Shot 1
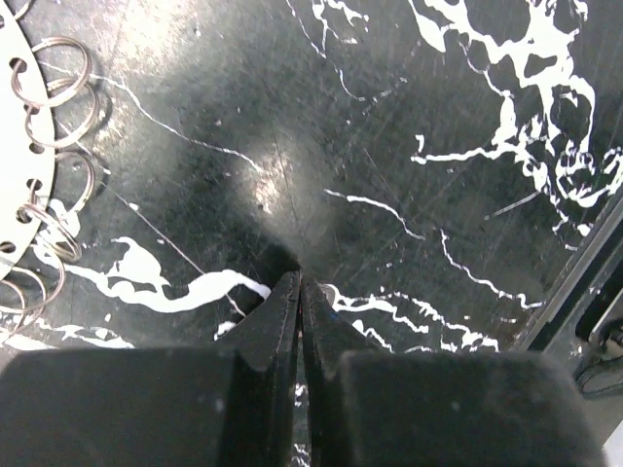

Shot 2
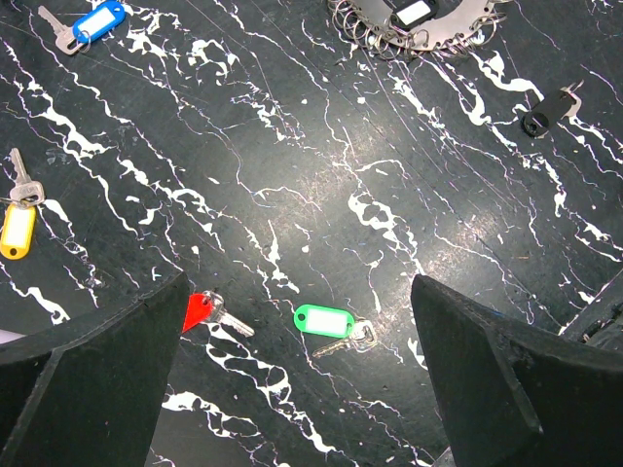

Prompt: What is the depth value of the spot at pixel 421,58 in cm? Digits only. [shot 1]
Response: 14.4

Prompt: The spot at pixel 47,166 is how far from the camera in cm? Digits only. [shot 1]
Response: 11.7

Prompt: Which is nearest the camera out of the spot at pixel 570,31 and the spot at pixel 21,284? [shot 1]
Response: spot at pixel 21,284

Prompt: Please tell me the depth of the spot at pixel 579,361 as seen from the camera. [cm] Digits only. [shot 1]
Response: 24.6

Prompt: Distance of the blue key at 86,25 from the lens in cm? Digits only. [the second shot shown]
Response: 32.6

